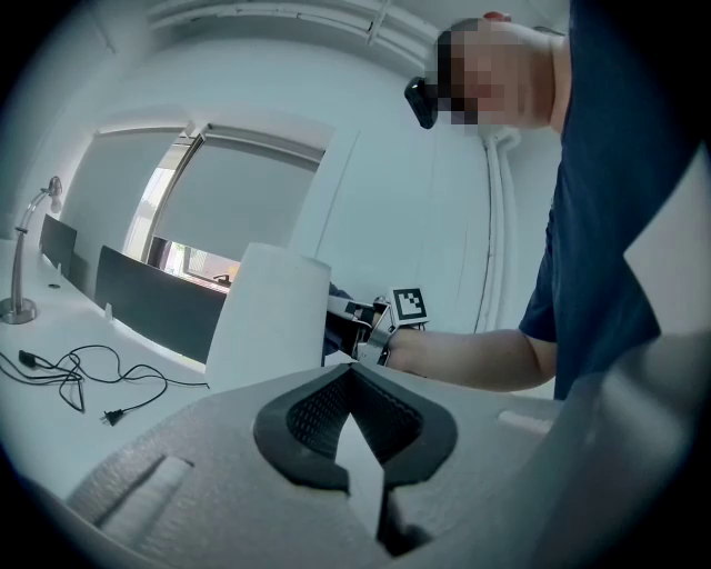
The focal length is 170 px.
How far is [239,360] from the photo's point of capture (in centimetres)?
15.9

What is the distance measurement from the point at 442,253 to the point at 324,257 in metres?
0.568

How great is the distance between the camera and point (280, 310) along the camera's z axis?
0.580ft

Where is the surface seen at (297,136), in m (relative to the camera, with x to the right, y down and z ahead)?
(-0.283, -0.731, 0.655)

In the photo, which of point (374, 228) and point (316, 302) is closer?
point (316, 302)

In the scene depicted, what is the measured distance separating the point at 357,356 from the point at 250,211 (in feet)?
2.519

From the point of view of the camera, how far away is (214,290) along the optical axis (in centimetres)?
40.3

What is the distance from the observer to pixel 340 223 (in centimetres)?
61.9

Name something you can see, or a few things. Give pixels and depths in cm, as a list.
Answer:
- lamp shade (268,316): 17.2 cm

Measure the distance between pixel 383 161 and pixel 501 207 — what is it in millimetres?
892

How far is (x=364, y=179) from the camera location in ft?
2.124

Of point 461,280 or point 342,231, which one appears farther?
point 461,280

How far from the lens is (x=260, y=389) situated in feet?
0.226

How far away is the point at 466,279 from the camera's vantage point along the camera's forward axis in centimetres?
81.2

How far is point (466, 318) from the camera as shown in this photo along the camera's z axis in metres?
0.815

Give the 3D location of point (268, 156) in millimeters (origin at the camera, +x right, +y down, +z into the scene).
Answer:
(-437, -646, 681)

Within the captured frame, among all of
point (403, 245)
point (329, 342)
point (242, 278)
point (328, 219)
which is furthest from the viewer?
point (403, 245)

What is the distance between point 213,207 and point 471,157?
1618mm
